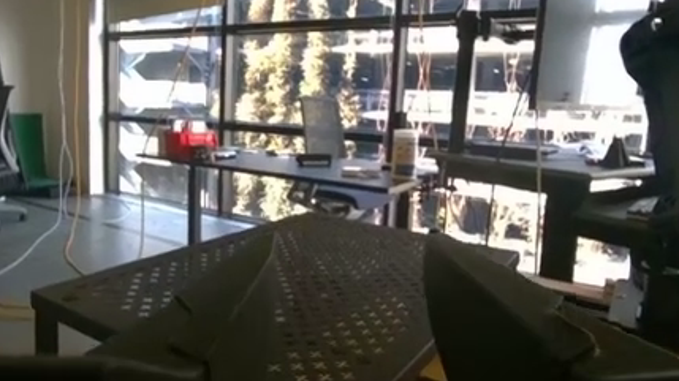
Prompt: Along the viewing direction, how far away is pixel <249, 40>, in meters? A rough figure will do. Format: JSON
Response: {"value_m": 3.9}

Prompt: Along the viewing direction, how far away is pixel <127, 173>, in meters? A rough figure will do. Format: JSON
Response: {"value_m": 4.6}

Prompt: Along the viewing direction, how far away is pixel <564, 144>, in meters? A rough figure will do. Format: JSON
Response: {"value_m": 1.5}

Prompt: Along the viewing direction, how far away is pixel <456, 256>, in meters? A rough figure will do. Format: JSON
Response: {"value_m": 0.1}

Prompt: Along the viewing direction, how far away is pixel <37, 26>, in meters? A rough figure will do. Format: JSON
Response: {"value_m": 4.3}

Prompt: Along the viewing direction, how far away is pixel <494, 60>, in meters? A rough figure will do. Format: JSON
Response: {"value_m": 3.0}

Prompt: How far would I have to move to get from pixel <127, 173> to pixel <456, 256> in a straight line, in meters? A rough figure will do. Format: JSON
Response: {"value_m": 5.0}

